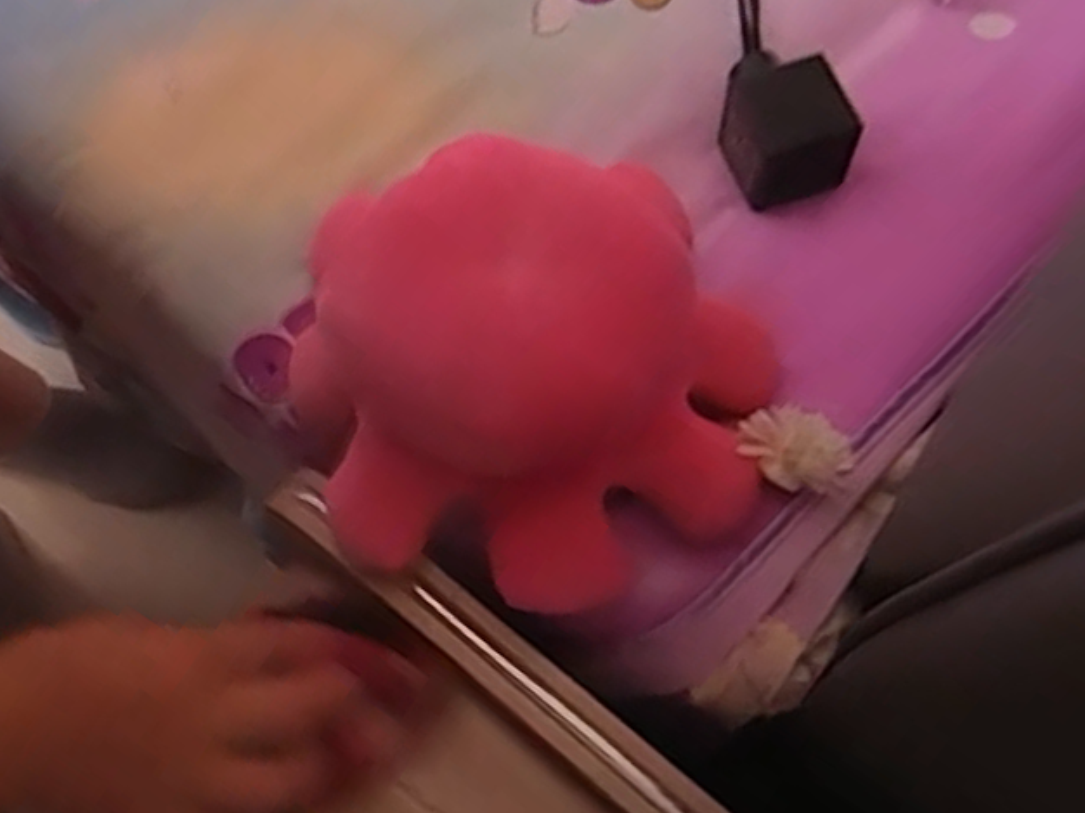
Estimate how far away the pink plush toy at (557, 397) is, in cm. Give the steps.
Endpoints: (289, 372), (778, 372)
Physical size ≈ 18.3 cm
Size in pixels = 778 - 289 = 489 px
Focal length ≈ 1080 px
Distance from the camera = focal length × physical size / size in pixels = 1080 × 18.3 / 489 = 40.4 cm
